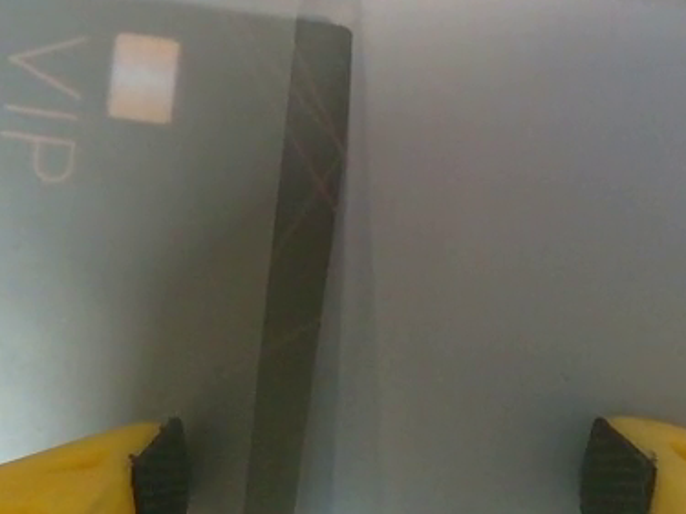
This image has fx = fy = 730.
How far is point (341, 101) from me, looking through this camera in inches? 3.5 inches.
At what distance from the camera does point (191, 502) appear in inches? 3.9 inches.
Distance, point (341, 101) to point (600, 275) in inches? 1.5 inches.
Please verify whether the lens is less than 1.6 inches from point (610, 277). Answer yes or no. No.
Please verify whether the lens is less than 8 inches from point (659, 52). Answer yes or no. Yes.
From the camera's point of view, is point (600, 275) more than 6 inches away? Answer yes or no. No.
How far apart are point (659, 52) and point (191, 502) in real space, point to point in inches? 3.3 inches.
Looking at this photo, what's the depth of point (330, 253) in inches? 3.6 inches.
